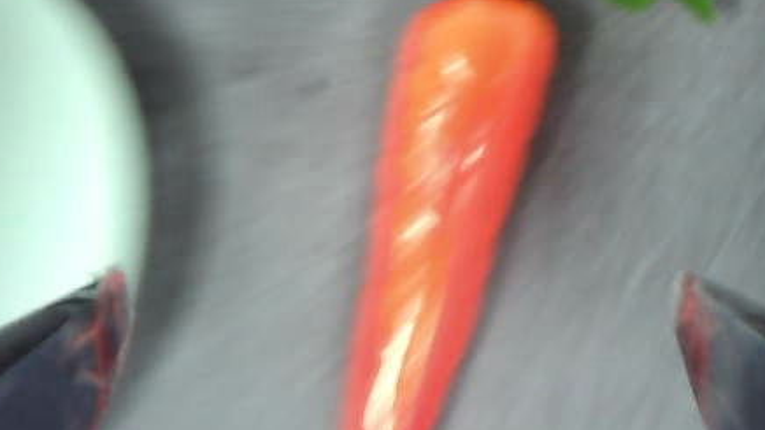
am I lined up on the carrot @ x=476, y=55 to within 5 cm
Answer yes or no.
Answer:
yes
